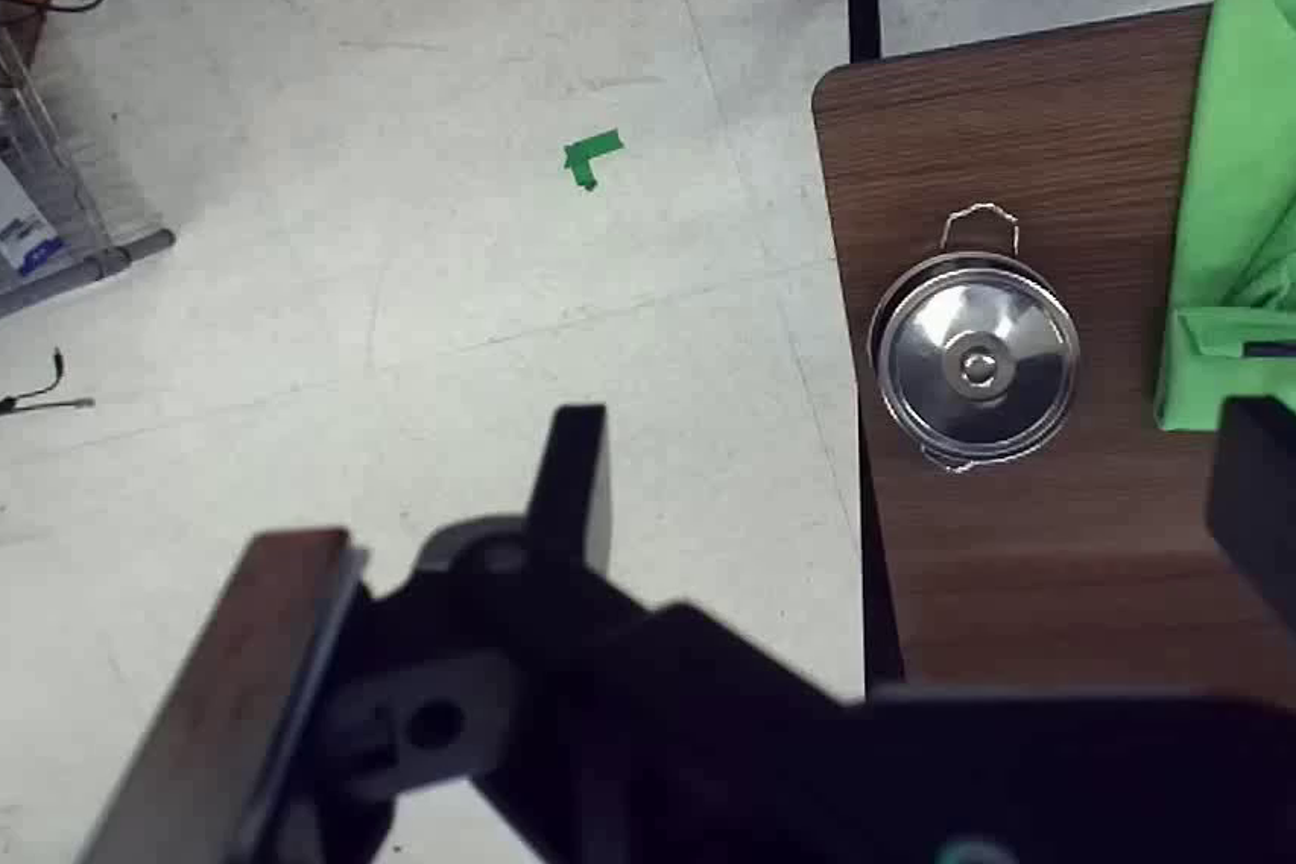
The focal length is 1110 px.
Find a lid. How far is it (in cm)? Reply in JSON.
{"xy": [980, 365], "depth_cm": 57.1}
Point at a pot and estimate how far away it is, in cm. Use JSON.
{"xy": [895, 293], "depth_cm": 58.4}
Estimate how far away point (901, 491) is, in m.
0.63
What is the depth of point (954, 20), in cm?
123.4
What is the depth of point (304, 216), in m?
1.48
